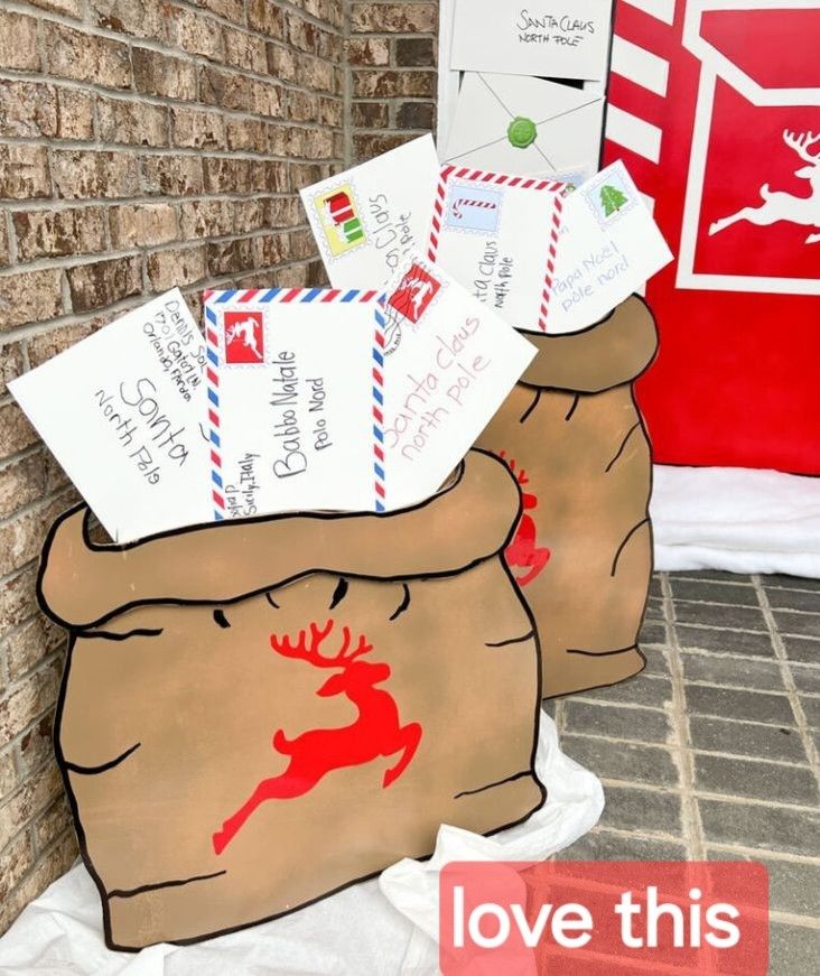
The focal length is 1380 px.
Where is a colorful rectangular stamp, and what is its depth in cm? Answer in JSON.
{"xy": [341, 220], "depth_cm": 291.4}
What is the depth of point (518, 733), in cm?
262.6
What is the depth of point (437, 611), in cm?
249.2
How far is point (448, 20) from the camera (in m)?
3.773
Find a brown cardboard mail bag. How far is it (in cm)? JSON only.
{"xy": [291, 703], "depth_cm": 240.9}
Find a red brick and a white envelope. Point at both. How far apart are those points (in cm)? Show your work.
Red brick: at (59, 232), depth: about 239.3 cm
White envelope: at (439, 377), depth: about 252.4 cm
Difference in the image plane: about 70.2 cm
Depth difference = 252.4 - 239.3 = 13.1 cm
Total distance = sqrt(difference in the image plane^2 + depth difference^2) = sqrt(70.2^2 + 13.1^2) = 71.4 cm
